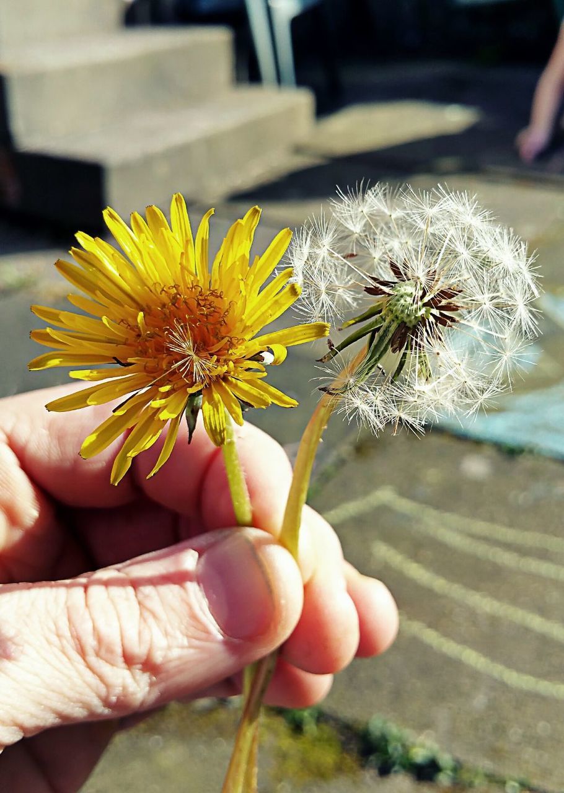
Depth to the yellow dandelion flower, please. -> 7.6 inches.
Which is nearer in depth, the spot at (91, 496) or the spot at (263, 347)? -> The spot at (263, 347).
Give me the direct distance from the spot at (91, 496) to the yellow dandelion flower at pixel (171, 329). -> 3.2 inches.
